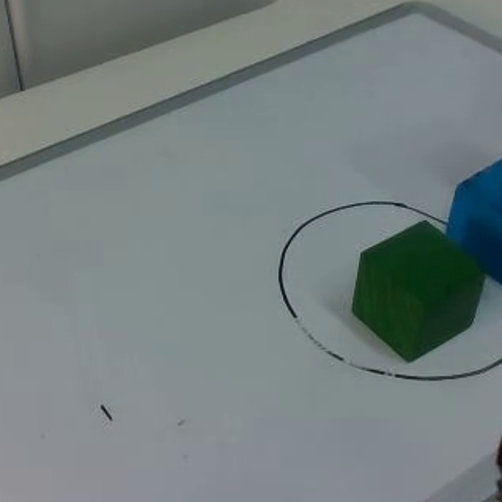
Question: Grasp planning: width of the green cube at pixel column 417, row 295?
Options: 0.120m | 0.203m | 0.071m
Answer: 0.071m

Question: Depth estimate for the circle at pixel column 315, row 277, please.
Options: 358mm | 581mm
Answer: 581mm

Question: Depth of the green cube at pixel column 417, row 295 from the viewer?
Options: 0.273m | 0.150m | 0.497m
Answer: 0.497m

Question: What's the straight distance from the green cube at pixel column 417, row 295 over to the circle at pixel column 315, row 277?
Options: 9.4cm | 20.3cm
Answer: 9.4cm

